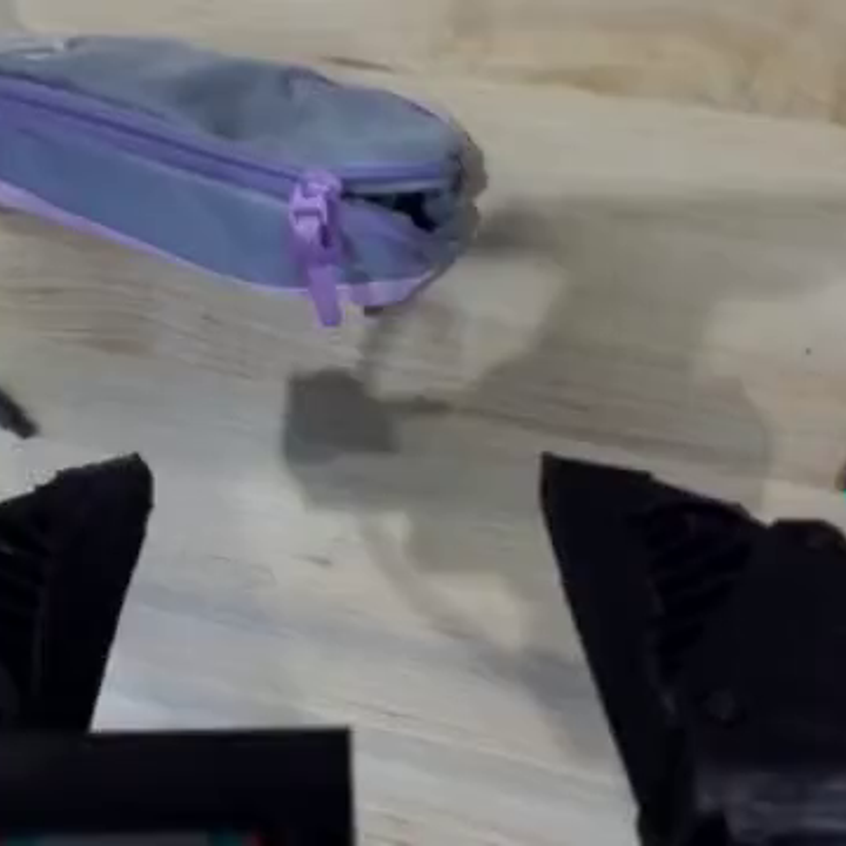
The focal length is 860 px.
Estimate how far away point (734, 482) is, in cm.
34.4
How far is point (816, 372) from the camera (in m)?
0.334
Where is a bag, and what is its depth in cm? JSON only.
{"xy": [262, 172], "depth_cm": 27.2}
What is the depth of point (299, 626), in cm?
38.5
